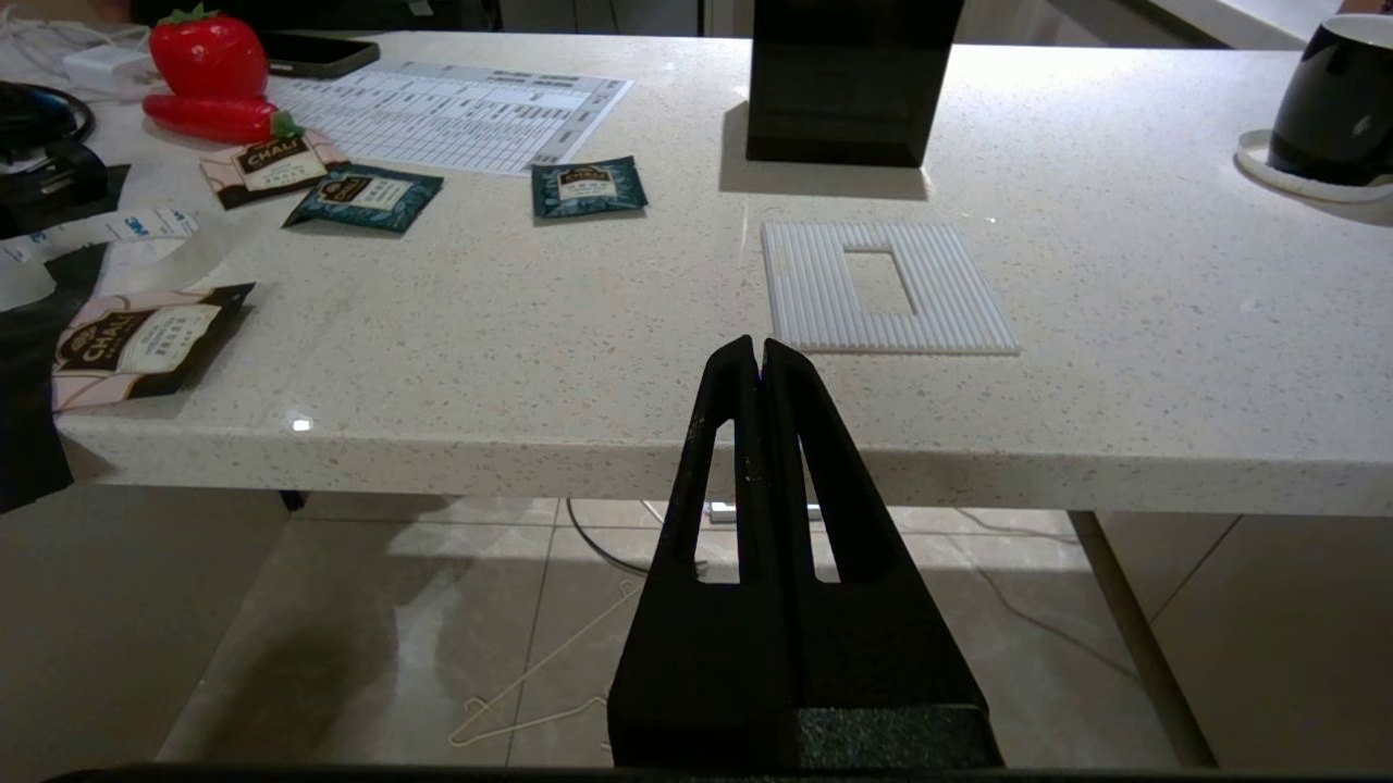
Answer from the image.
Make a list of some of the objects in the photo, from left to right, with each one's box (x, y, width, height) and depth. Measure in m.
clear tape roll: [0, 209, 222, 101]; 0.420 m
pink tea packet: [52, 284, 203, 127]; 0.353 m
red chili pepper: [143, 95, 161, 50]; 0.529 m
red chili pepper: [149, 2, 120, 96]; 0.555 m
pink tea packet: [200, 129, 149, 81]; 0.492 m
black smartphone: [258, 33, 122, 45]; 0.681 m
teal tea packet: [283, 164, 160, 70]; 0.463 m
teal tea packet: [532, 157, 116, 60]; 0.483 m
black box: [747, 0, 217, 167]; 0.492 m
white ribbed plastic plate: [762, 222, 259, 133]; 0.397 m
white coaster: [1234, 129, 159, 74]; 0.543 m
black mug: [1268, 14, 125, 172]; 0.487 m

